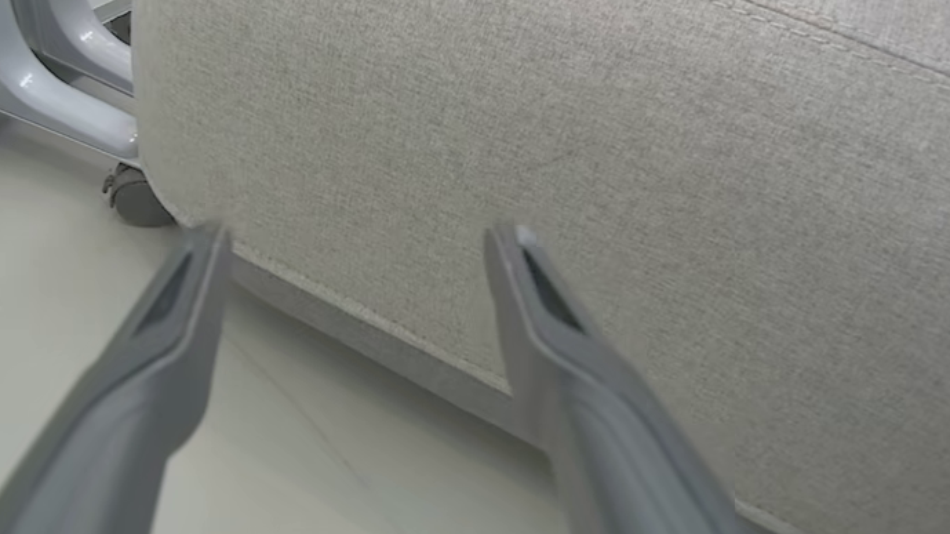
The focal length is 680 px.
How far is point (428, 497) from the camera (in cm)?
42.5
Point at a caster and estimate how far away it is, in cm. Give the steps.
Position in the image: (139, 215)
Endpoints: (114, 170), (151, 227)
Apparent size = √((151 - 114)² + (227 - 170)²) = 68 px
Real size ≈ 5.4 cm
Depth = focal length × real size / apparent size = 680 × 5.4 / 68 = 54.0 cm
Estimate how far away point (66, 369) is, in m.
0.454
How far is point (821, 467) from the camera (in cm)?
27.7
